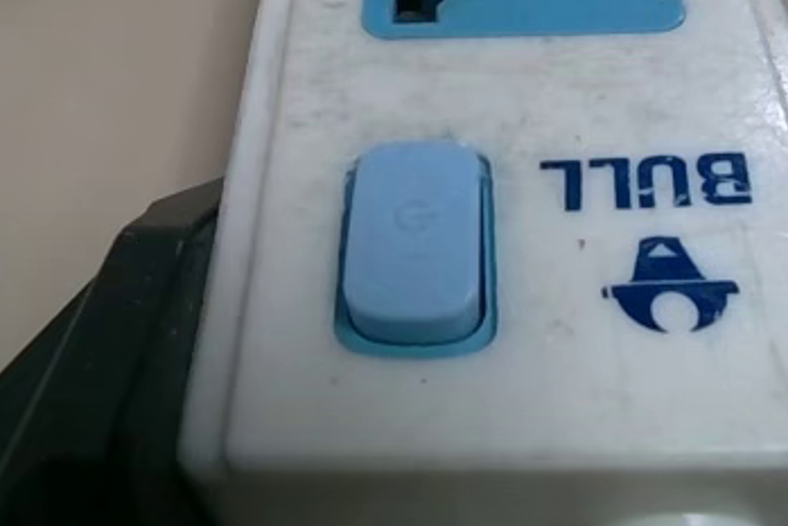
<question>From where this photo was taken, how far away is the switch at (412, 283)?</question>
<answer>I'd estimate 6.7 centimeters.</answer>
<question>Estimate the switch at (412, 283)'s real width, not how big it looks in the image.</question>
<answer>I'd put it at 1.1 centimeters.</answer>
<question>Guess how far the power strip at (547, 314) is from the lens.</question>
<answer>The camera is 6.8 centimeters from the power strip at (547, 314).</answer>
